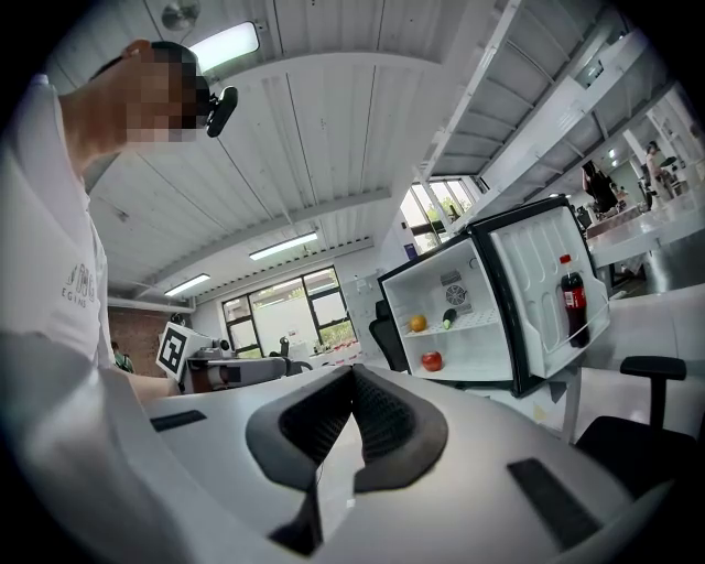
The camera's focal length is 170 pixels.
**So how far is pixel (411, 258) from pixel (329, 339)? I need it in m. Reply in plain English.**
It comes to 2.8 meters.

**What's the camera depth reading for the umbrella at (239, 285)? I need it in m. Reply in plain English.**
No umbrella in view, so I can't say.

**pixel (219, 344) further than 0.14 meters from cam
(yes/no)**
yes

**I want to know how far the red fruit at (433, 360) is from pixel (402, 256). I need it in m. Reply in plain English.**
About 3.8 meters, straight-line.

